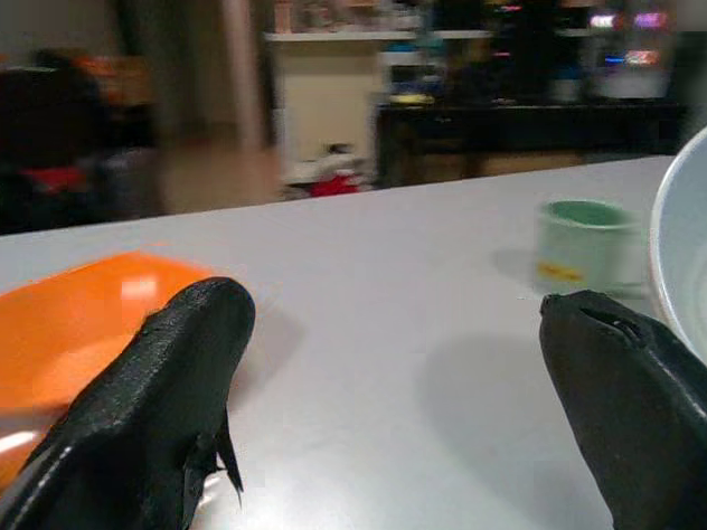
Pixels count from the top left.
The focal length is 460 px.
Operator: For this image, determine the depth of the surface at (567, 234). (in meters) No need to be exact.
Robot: 0.41 m
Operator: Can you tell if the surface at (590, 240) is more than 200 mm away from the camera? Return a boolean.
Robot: true
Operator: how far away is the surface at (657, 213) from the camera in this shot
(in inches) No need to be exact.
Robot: 7 in
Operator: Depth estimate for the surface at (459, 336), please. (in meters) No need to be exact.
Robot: 0.39 m
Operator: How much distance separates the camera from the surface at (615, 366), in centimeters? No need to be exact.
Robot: 7 cm
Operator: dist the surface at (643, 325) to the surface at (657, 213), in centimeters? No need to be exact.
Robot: 14 cm
